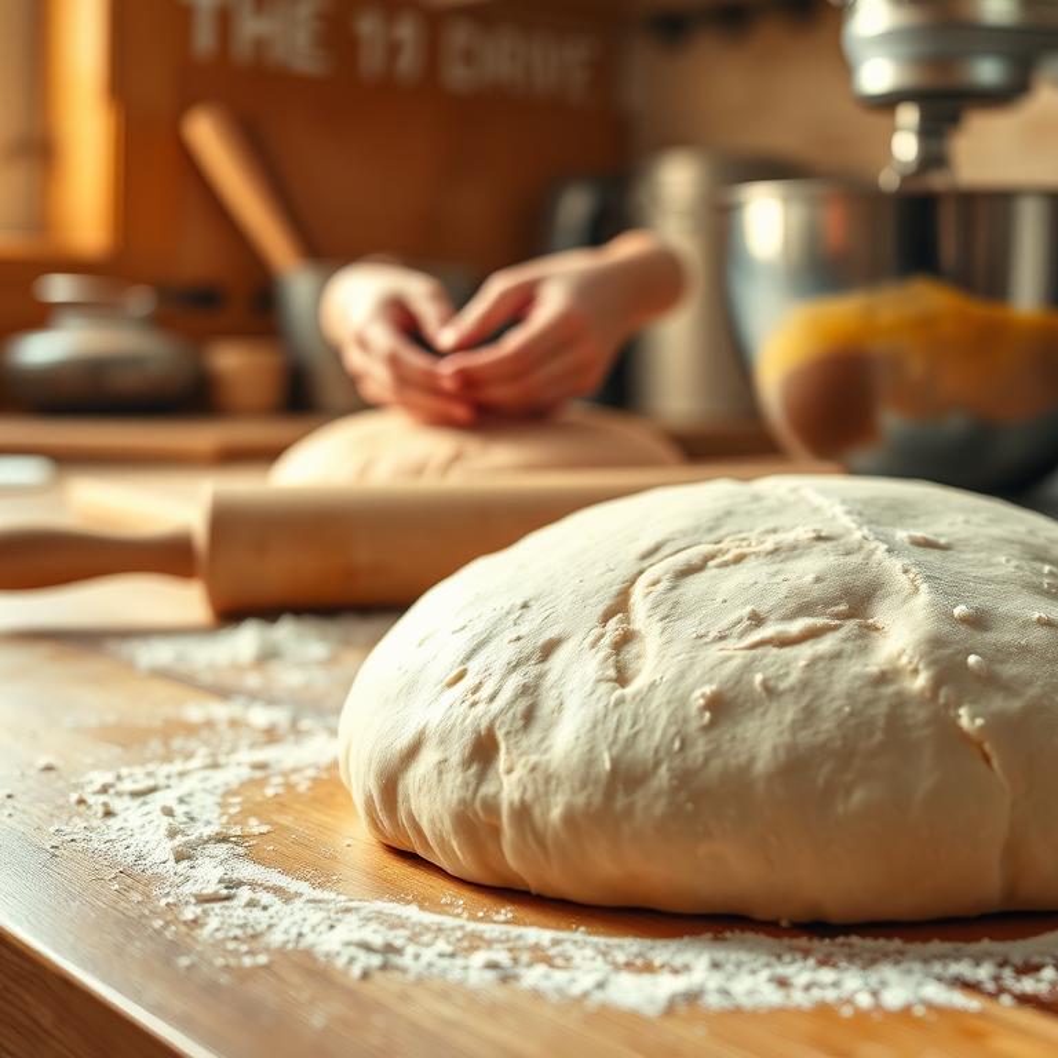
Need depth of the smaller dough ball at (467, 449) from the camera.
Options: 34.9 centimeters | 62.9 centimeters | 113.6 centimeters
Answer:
113.6 centimeters
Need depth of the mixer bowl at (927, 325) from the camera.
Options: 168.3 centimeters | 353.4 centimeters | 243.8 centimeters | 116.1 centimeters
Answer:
116.1 centimeters
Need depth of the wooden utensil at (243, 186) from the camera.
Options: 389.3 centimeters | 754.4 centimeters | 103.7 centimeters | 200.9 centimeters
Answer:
200.9 centimeters
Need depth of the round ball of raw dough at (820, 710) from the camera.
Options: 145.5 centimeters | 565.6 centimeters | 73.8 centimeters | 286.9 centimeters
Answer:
73.8 centimeters
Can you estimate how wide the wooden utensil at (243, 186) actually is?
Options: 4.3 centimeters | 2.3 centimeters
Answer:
4.3 centimeters
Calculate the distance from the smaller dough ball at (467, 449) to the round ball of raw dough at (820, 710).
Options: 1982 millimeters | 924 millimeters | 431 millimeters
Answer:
431 millimeters
